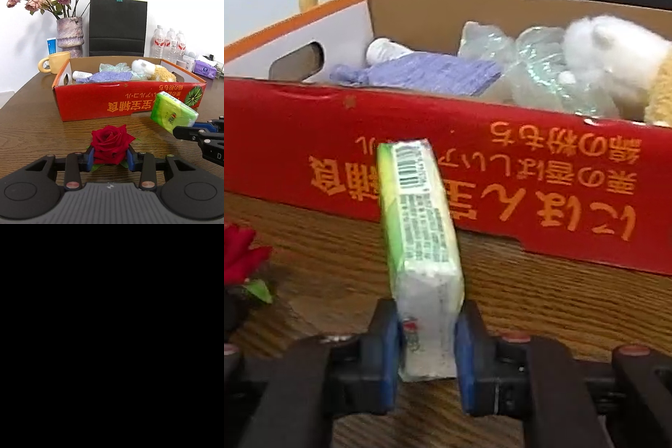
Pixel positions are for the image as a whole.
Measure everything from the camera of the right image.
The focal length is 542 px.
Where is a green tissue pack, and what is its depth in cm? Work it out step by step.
Pixel: (423, 241)
Edges: (388, 265), (460, 255)
Span in the image = sqrt((460 - 388)^2 + (265 - 255)^2) = 73 px
Physical span: about 1.7 cm
Depth = focal length * physical span / span in the image = 542 * 1.7 / 73 = 12.6 cm
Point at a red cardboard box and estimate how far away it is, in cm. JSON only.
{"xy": [499, 197], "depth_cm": 22.9}
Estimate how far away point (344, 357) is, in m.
0.099
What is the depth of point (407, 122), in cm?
22.5
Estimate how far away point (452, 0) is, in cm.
42.3
